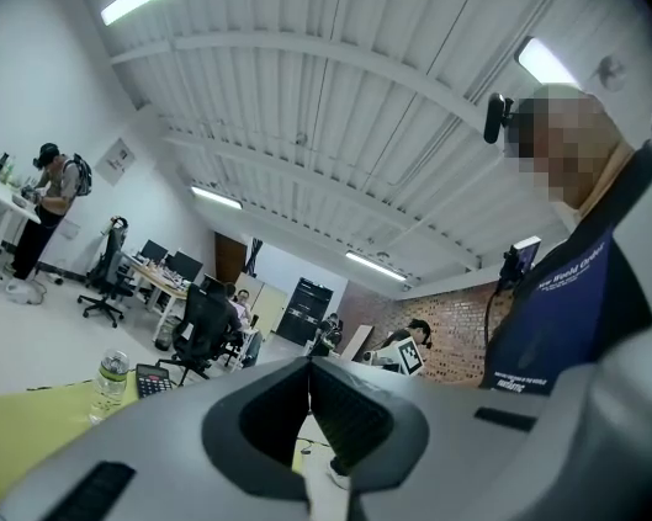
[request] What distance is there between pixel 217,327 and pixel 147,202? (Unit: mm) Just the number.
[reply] 2794
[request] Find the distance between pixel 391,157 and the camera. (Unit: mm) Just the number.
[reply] 1698
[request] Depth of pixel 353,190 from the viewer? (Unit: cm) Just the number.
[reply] 226.7
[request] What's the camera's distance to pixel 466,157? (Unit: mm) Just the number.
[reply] 1351
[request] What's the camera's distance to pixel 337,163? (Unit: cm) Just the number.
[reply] 200.7
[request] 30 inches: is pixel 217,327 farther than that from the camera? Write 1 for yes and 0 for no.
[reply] 1
